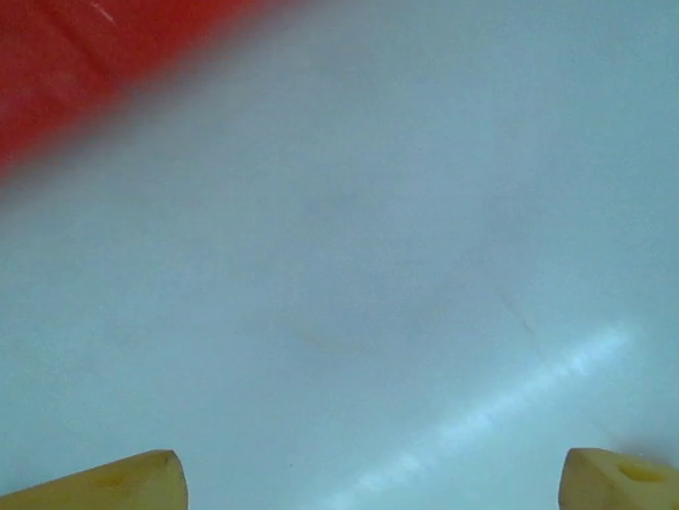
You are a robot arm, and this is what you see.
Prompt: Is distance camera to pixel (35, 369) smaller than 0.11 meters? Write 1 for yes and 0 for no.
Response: 0

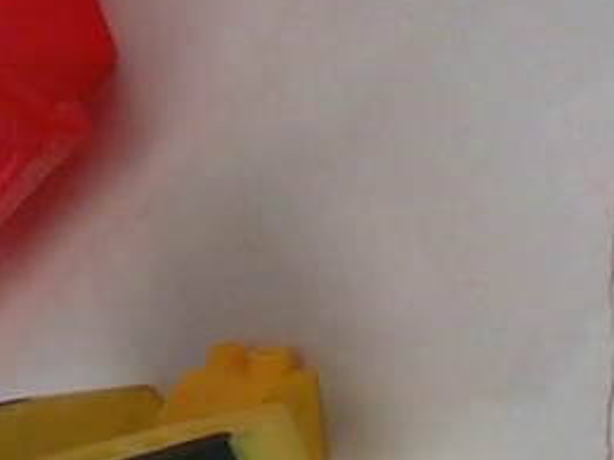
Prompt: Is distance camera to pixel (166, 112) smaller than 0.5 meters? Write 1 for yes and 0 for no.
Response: 1

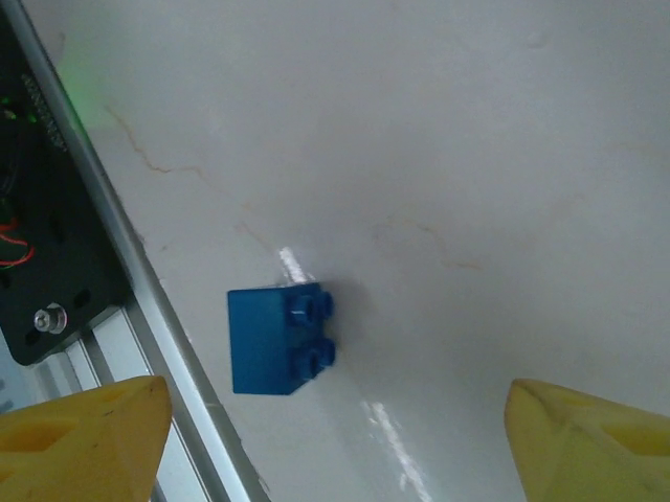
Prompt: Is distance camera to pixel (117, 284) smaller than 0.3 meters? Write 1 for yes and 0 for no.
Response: 1

